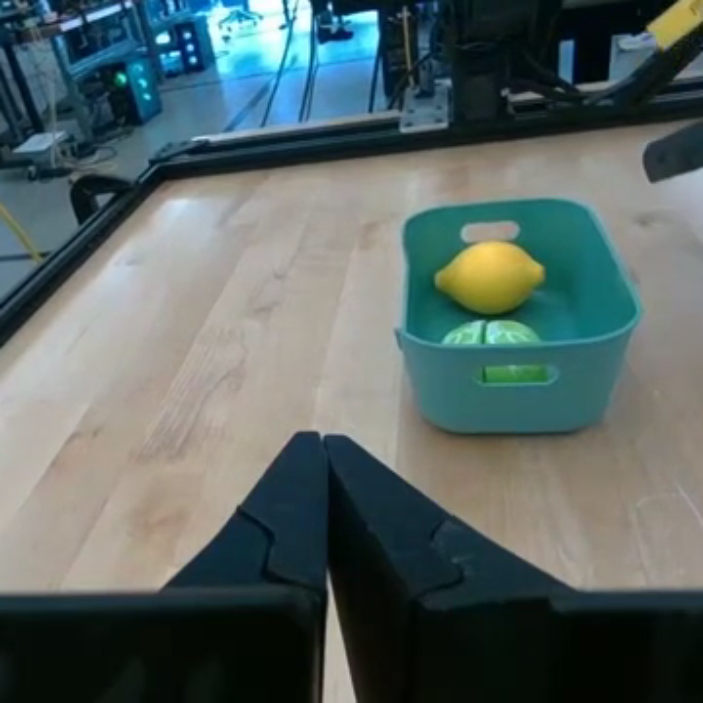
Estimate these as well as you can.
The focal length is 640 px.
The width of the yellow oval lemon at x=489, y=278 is 0.045 m.
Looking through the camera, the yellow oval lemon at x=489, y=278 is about 0.353 m away.
